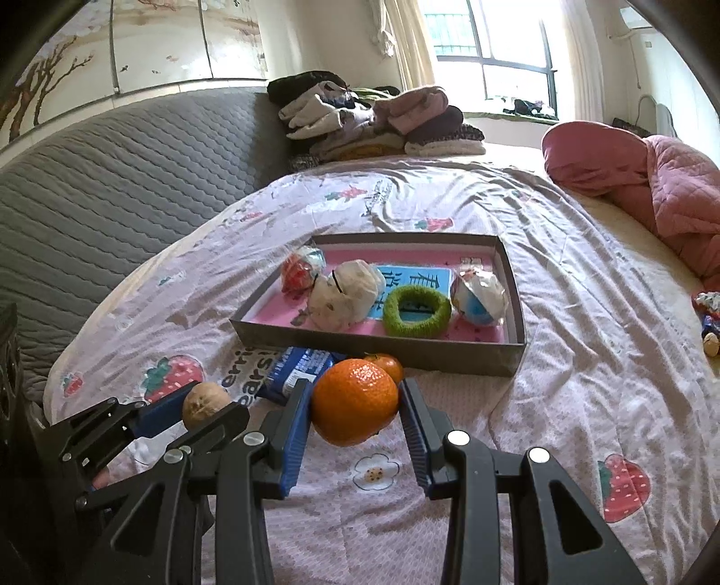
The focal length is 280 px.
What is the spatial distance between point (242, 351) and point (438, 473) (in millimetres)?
283

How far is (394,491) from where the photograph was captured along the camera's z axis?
161mm

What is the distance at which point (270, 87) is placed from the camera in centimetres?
109.5

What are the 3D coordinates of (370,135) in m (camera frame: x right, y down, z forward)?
(0.063, -0.888, 1.162)

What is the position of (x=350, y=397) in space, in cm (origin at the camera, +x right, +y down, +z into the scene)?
(-0.3, 3.2, 10.4)

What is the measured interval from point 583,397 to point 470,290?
0.147m

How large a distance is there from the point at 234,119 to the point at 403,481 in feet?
4.572

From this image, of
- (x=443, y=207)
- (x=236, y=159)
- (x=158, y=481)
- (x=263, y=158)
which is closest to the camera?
(x=158, y=481)

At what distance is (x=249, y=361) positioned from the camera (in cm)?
28.8

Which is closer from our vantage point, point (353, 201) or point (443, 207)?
point (443, 207)

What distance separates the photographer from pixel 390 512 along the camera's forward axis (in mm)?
150

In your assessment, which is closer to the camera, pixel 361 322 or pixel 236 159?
pixel 361 322

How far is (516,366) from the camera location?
206 millimetres

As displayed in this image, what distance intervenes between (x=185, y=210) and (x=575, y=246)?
1.073 metres

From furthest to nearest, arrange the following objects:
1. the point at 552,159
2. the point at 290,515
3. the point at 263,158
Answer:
the point at 263,158, the point at 552,159, the point at 290,515

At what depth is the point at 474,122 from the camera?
2055 mm

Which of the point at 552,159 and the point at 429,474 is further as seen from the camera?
the point at 552,159

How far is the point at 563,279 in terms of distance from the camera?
287 millimetres

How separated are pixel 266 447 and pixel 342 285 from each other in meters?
0.225

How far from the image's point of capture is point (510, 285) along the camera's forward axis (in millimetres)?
278

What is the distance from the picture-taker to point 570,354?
0.209 m

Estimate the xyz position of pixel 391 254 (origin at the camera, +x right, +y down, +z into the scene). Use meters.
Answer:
(0.051, -0.091, 0.409)

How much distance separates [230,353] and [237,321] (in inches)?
1.70
